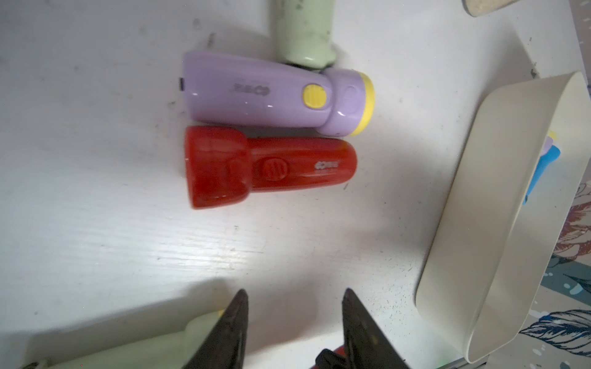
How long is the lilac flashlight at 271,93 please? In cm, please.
11.1
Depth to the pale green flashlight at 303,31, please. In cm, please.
12.4
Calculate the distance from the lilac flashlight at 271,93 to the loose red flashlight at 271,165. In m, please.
0.038
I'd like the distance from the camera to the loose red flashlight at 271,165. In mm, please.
124
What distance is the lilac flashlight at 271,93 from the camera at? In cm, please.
11.7
